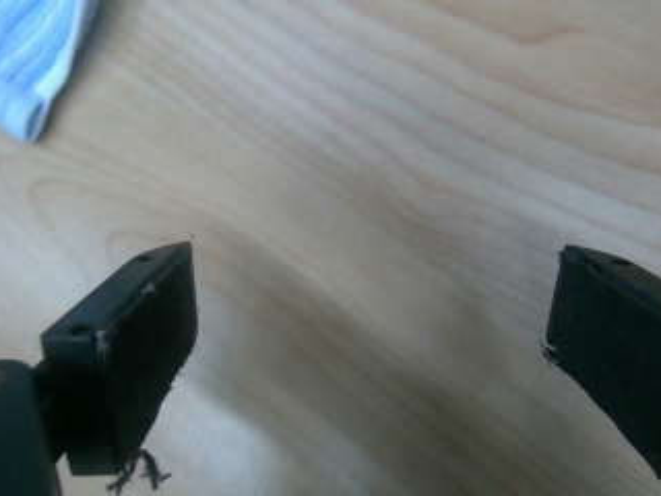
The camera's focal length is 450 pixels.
1. Guess how far the point at (x=631, y=282) is from the lens.
Its depth is about 75 mm.
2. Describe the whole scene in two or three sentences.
Two dark gripper jaws reach in from the lower left and right edges over a pale surface with a wood grain pattern. Part of a light blue cloth shows in the top left corner. Nothing is held between the jaws, and the jaws look worn, with frayed bits at their edges.
3. The point at (x=158, y=240) — depth?
It's 128 mm away.
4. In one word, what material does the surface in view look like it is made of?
Wood
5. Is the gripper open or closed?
The gripper is open, with a wide gap between its two jaws.
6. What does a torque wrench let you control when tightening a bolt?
How much turning force is applied
